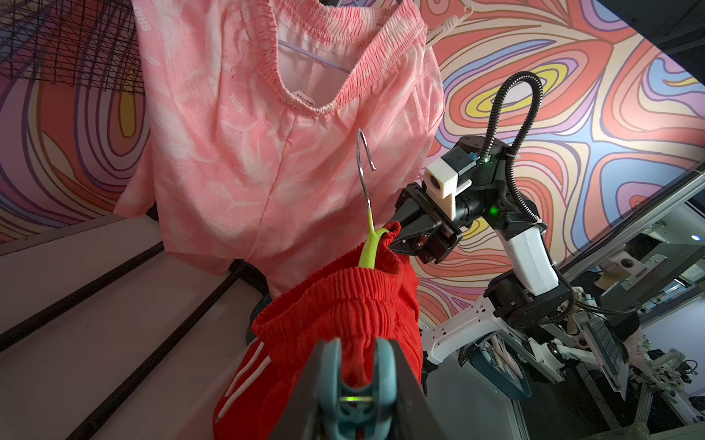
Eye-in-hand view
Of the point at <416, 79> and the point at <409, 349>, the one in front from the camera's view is the point at <409, 349>.
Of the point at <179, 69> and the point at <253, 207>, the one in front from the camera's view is the point at <179, 69>.
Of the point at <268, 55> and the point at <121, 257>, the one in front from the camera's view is the point at <268, 55>.
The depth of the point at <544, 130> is 66.1 cm.
